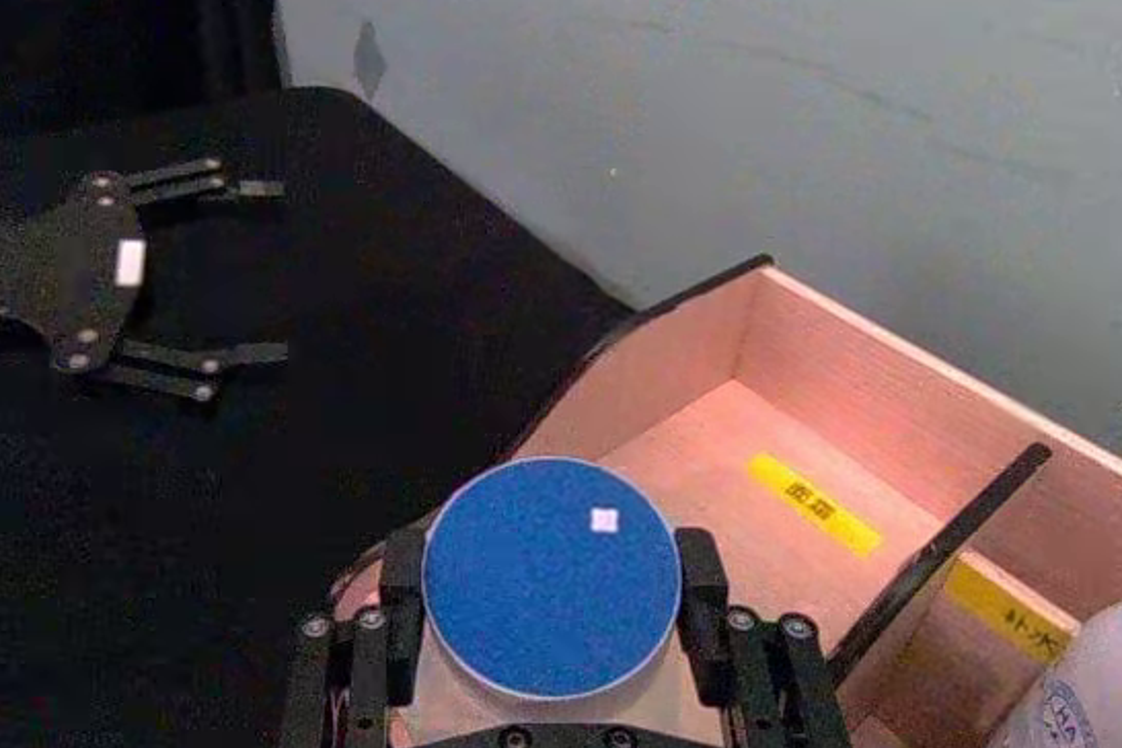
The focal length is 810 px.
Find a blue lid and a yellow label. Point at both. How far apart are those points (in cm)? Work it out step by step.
Blue lid: at (551, 574), depth ≈ 14.4 cm
Yellow label: at (775, 475), depth ≈ 28.9 cm
Gap in the image plane ≈ 8.8 cm
Depth gap = 28.9 - 14.4 = 14.5 cm
Distance = sqrt(gap in the image plane^2 + depth gap^2) = sqrt(8.8^2 + 14.5^2) = 17.0 cm
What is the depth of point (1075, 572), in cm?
24.1
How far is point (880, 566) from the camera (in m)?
0.258
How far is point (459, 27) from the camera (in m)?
0.596
